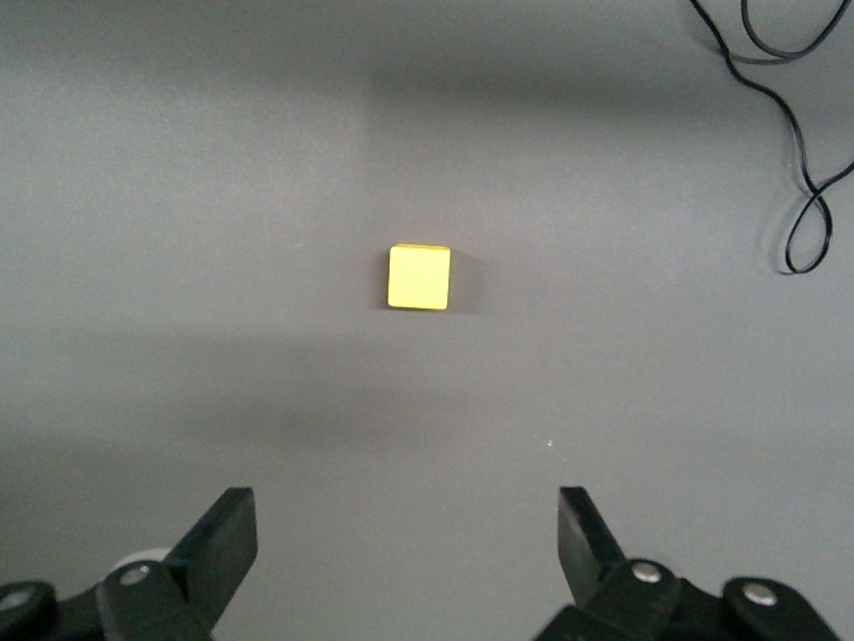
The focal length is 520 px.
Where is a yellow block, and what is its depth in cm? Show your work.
Location: (419, 267)
Edge pixels: (417, 307), (420, 244)
Size in the image = sqrt((420 - 417)**2 + (307 - 244)**2) = 63 px
Physical size ~ 5.3 cm
Distance from the camera = focal length * physical size / size in the image = 520 * 5.3 / 63 = 43.7 cm
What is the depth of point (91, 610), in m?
0.102
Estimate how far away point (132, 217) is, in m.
0.481
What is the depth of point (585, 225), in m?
0.476
